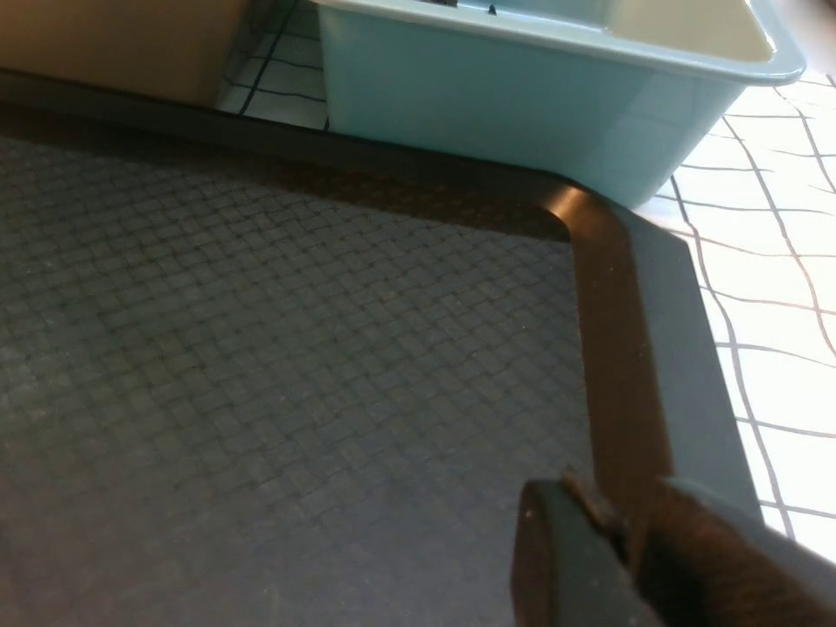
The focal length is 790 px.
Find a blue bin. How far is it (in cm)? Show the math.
Pixel: (579, 88)
Opposite edges: (329, 103), (730, 103)
Size in the image = 730 - 329 = 401 px
Actual size ≈ 16.7 cm
Depth = focal length * actual size / size in the image = 790 * 16.7 / 401 = 32.9 cm
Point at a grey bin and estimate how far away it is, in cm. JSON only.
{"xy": [155, 49], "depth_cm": 35.6}
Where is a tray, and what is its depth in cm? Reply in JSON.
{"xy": [183, 355], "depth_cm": 27.2}
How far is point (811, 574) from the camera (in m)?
0.090
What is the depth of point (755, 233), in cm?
35.8
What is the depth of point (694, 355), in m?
0.263
